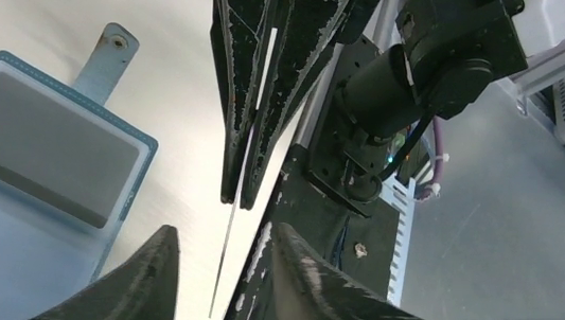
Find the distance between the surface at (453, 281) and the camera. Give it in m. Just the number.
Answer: 0.410
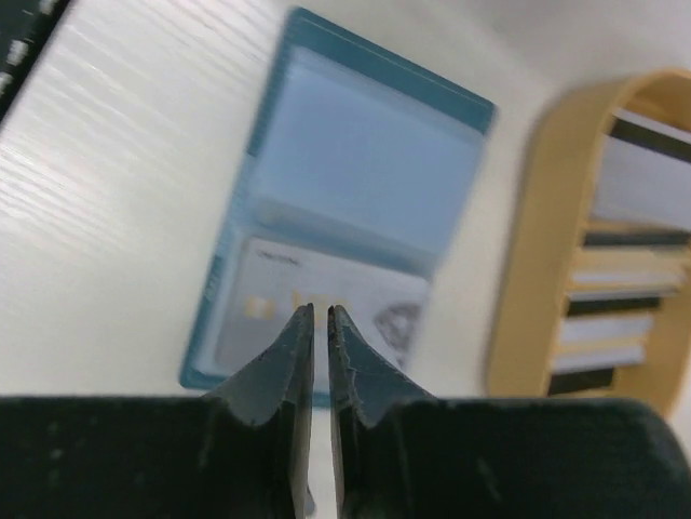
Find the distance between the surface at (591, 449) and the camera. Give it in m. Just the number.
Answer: 0.032
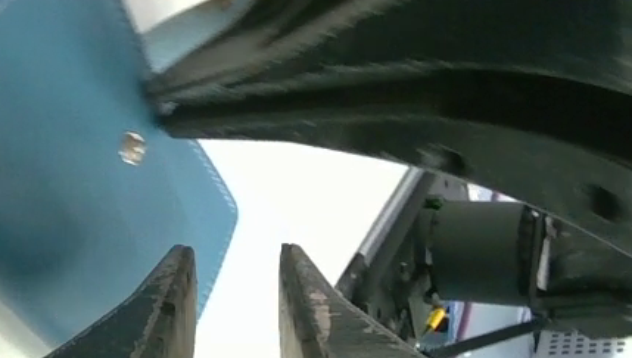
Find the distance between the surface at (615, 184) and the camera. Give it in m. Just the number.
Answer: 0.112
